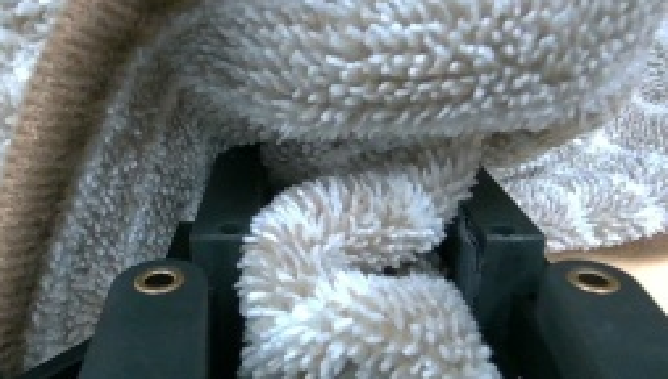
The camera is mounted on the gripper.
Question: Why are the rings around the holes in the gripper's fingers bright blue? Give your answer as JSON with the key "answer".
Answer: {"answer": "The rings aren't bright blue; they are a brassy gold colour."}

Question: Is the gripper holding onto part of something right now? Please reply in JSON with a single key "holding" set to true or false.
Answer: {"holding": true}

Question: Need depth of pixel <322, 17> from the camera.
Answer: 7.1 centimeters.

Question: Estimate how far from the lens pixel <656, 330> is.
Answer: 6.5 centimeters.

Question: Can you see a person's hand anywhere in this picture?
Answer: No, no hand is visible.

